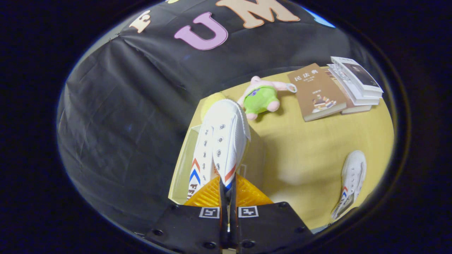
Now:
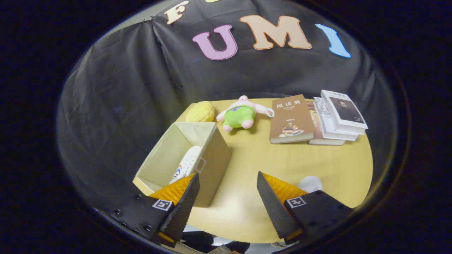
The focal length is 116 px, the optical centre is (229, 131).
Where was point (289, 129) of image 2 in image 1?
[320, 102]
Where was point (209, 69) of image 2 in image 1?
[206, 60]
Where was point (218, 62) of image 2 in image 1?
[212, 51]
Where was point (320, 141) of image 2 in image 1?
[351, 109]
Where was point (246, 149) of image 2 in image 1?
[280, 134]
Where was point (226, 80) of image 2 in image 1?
[228, 66]
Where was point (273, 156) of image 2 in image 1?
[312, 136]
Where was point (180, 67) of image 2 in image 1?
[174, 68]
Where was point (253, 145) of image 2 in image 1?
[286, 127]
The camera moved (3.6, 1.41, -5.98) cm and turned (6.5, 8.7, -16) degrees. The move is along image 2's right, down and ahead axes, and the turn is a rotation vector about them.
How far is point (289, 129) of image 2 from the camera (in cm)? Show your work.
In image 1: (320, 102)
Lens distortion: too large to triangulate
Depth by eye ≈ 36.3 cm
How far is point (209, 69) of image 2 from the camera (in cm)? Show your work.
In image 1: (206, 60)
Lens distortion: too large to triangulate
Depth by eye ≈ 73.6 cm
